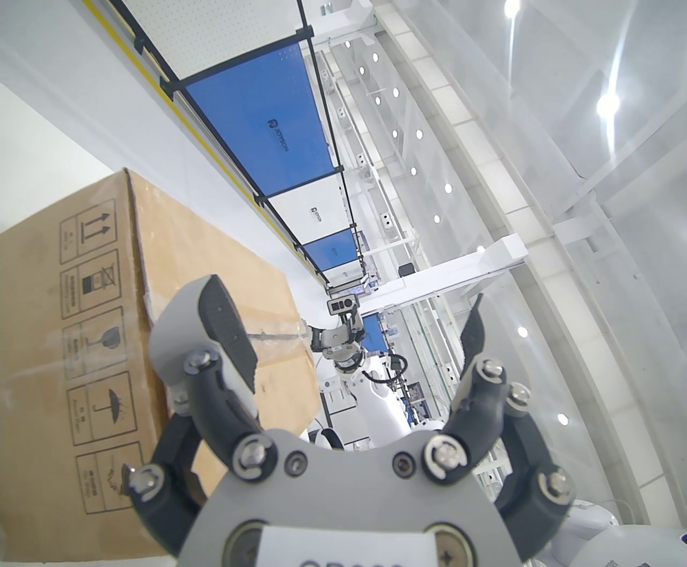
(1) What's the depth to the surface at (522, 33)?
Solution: Roughly 3457 millimeters.
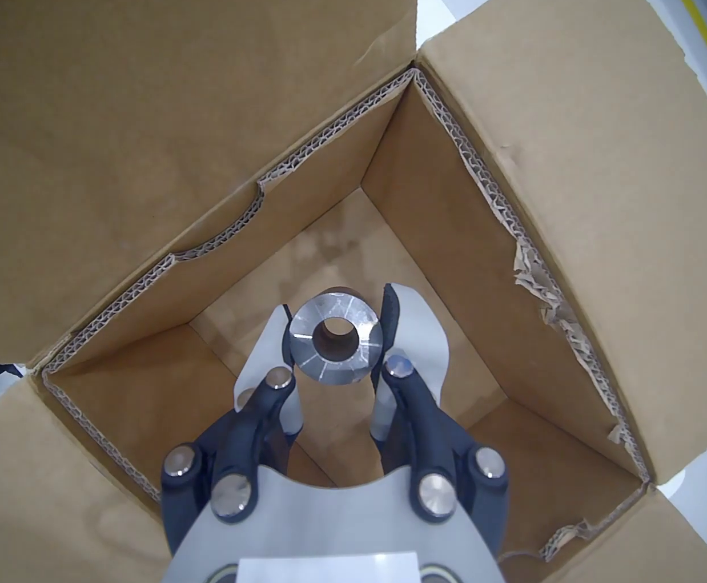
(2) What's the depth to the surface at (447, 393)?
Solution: Roughly 308 millimeters.
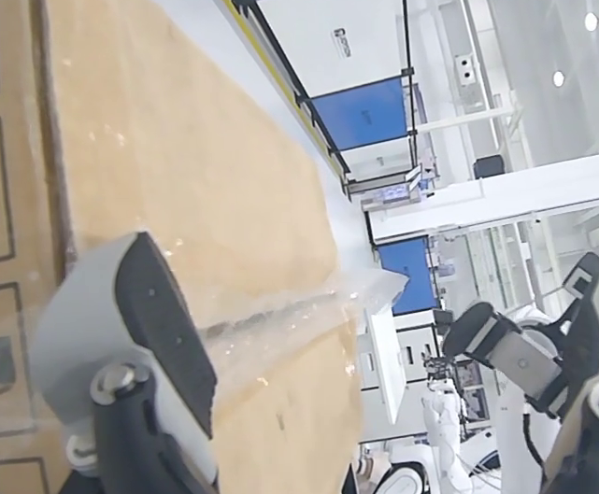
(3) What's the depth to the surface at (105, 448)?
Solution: Roughly 74 millimeters.
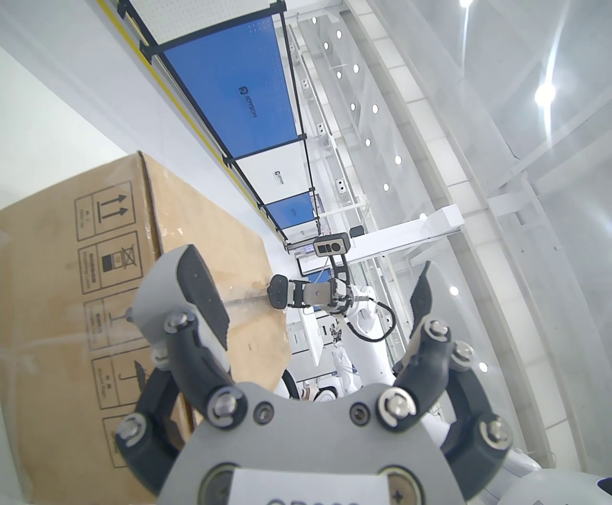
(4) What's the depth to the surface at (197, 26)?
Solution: Roughly 1654 millimeters.
